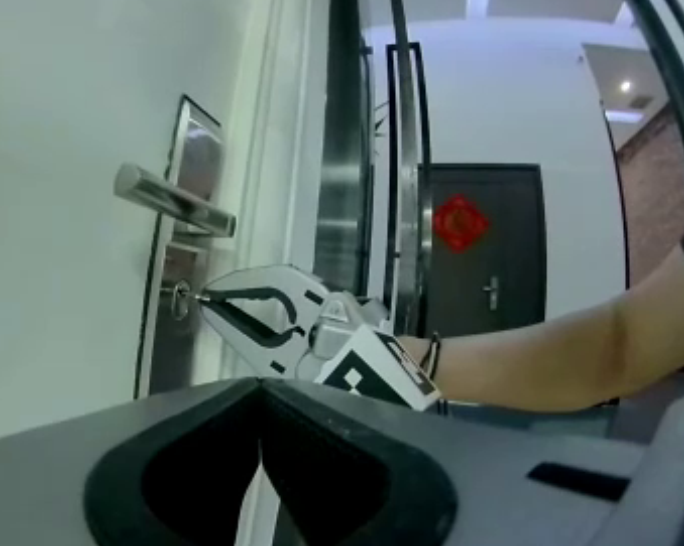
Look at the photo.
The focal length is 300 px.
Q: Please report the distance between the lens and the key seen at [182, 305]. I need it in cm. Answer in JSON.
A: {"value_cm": 26.9}
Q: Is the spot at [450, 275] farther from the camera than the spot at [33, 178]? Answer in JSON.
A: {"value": true}
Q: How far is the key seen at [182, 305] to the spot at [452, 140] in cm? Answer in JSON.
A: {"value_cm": 366.7}
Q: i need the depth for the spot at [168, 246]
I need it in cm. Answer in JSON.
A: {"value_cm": 24.5}
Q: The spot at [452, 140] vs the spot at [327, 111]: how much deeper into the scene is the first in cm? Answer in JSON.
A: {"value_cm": 264.7}
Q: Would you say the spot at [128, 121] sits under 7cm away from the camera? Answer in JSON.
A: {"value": false}
